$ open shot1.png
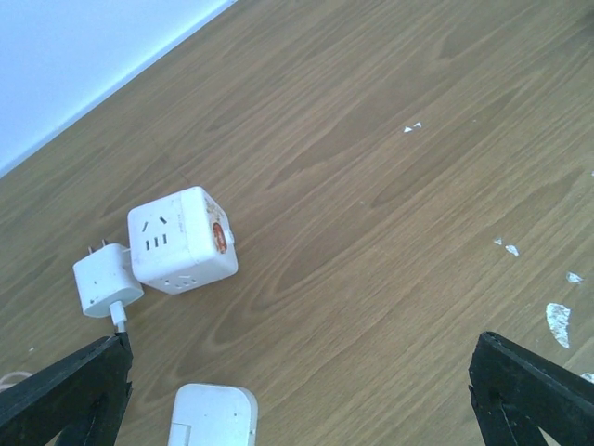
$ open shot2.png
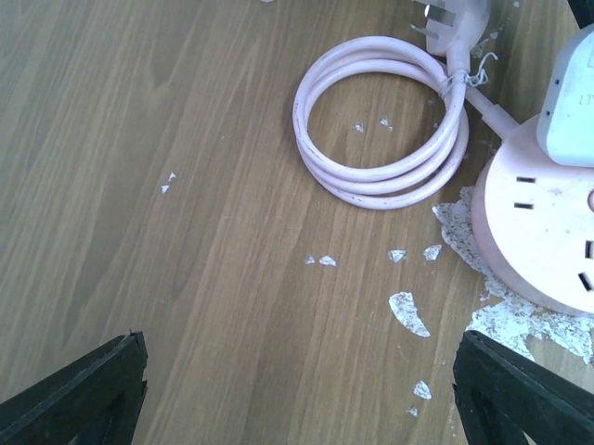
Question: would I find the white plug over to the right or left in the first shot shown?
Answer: Left.

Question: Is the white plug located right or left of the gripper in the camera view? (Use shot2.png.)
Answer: Right.

